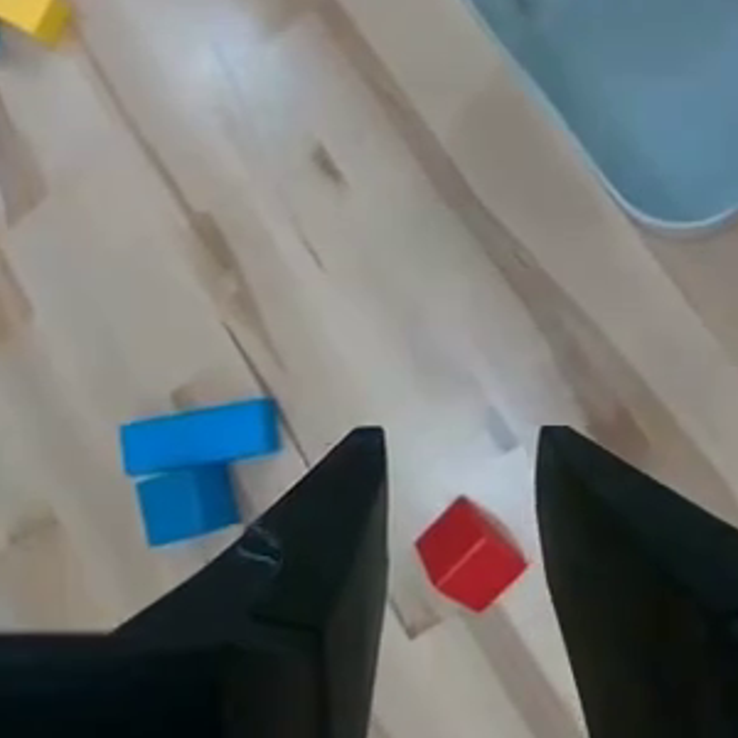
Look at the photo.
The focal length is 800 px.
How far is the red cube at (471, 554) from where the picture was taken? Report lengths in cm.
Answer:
about 32.0 centimetres
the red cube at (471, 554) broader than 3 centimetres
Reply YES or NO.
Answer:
YES
